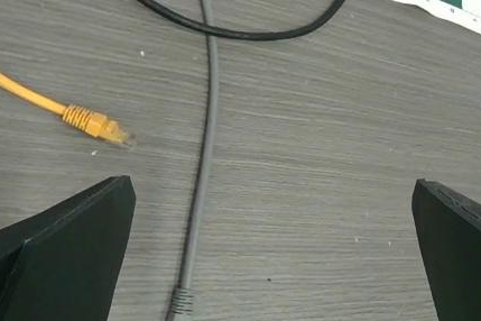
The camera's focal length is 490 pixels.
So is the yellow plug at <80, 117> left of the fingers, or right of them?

Left

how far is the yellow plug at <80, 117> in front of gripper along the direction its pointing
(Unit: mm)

101 millimeters

